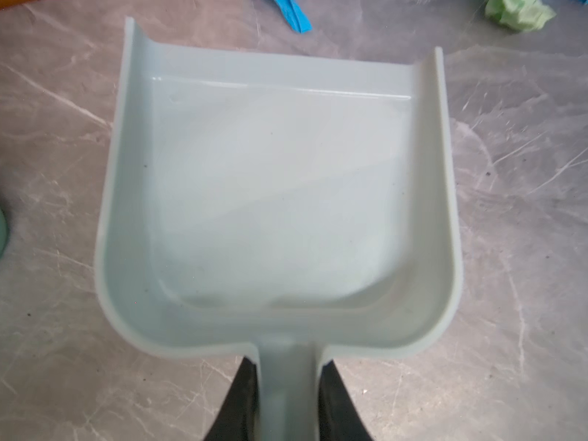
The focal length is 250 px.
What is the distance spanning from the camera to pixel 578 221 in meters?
0.24

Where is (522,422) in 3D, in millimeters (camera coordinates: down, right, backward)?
(145, 175, -197)

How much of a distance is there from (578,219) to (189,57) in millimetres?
344

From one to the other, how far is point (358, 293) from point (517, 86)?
31.9cm

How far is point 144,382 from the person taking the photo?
19.7 centimetres

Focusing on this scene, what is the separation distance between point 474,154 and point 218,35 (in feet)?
1.01

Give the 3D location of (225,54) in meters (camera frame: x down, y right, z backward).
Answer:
(-0.071, -0.032, -0.112)

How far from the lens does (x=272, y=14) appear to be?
0.29 m

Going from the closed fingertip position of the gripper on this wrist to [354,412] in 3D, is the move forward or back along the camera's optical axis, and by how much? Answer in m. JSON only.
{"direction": "back", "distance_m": 0.023}

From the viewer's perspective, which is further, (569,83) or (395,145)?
(569,83)

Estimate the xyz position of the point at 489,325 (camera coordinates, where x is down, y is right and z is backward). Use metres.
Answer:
(0.083, 0.164, -0.213)

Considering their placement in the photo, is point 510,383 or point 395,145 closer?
point 395,145

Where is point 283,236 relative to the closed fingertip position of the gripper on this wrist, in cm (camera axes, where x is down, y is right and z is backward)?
(-4.2, -0.1, -1.4)

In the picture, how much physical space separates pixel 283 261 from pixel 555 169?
0.30m

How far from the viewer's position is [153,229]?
10.5 cm

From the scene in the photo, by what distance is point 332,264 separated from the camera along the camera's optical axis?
0.11m

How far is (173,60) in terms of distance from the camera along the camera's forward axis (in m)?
0.11

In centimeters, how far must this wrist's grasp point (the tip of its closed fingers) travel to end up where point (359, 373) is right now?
13.7

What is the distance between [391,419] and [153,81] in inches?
10.24

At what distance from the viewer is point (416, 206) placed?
0.11 m

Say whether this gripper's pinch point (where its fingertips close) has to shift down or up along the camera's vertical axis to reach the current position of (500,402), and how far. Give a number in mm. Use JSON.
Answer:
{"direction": "down", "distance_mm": 84}

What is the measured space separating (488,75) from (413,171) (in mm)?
264

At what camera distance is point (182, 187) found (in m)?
0.11

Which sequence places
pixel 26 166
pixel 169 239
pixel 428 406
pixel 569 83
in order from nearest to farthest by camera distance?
1. pixel 169 239
2. pixel 428 406
3. pixel 26 166
4. pixel 569 83

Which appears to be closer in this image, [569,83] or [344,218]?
[344,218]

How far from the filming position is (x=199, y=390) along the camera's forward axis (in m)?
0.20

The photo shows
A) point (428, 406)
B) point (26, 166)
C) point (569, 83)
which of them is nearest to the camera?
point (428, 406)
